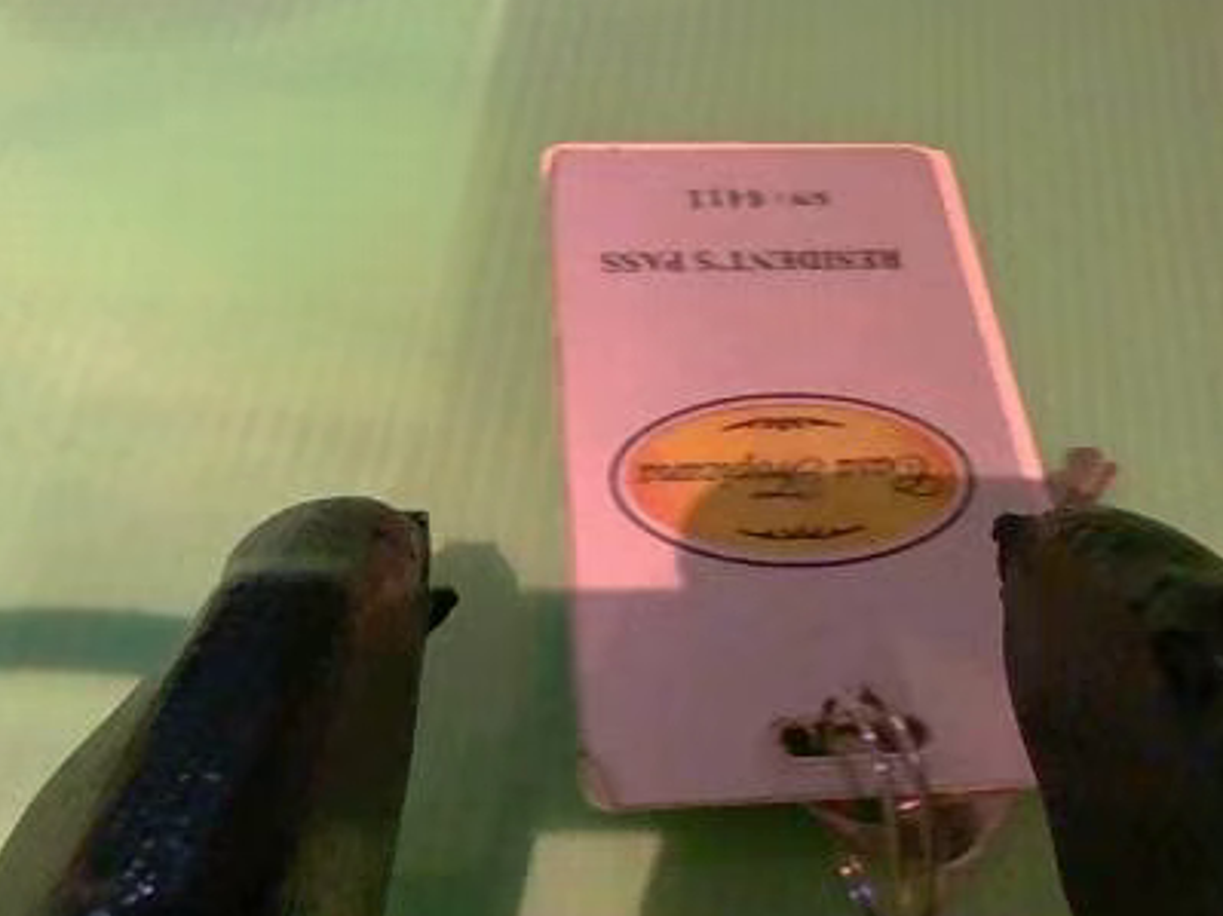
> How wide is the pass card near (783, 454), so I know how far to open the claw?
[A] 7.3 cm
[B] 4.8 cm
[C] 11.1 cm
[B] 4.8 cm
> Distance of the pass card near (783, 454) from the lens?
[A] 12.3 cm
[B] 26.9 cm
[A] 12.3 cm
